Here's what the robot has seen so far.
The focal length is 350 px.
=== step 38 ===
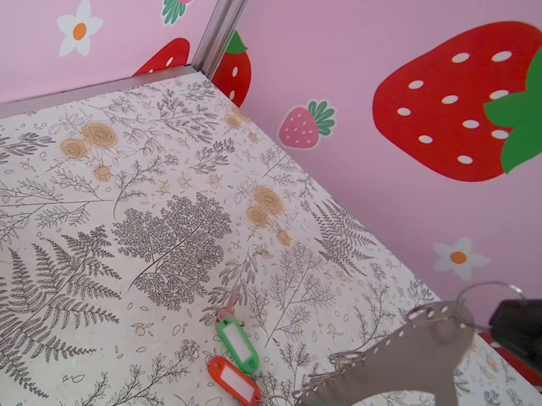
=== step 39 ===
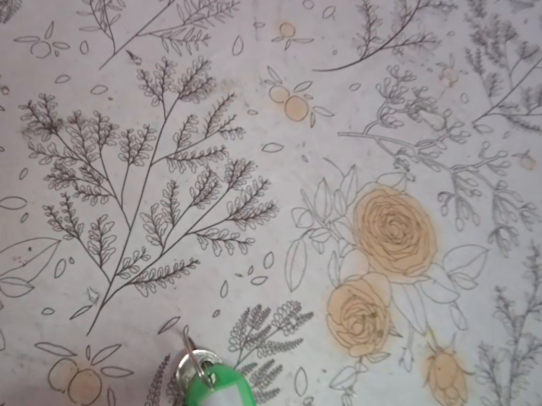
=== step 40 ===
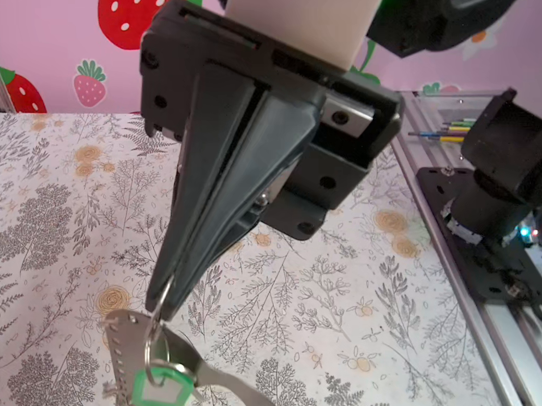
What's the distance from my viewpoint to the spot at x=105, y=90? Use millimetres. 660 mm.
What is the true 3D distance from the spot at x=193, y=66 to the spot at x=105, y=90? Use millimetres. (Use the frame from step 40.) 626 mm.
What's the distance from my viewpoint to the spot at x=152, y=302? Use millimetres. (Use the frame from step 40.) 105 mm.
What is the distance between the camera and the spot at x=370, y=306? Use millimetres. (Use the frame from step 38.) 451 mm.
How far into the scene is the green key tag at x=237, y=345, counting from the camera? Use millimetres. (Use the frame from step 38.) 301 mm.
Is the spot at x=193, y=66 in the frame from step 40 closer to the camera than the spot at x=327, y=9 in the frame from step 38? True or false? True.
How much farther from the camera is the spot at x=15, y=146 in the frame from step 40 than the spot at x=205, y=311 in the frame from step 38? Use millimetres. 218 mm.
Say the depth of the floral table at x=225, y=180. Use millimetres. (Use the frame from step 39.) 146 mm.
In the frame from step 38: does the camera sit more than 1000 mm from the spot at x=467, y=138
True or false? False.
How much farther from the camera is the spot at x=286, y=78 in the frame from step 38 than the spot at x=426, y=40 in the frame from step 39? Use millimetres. 381 mm.
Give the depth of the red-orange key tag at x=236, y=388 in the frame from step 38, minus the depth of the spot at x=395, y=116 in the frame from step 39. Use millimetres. 80 mm.
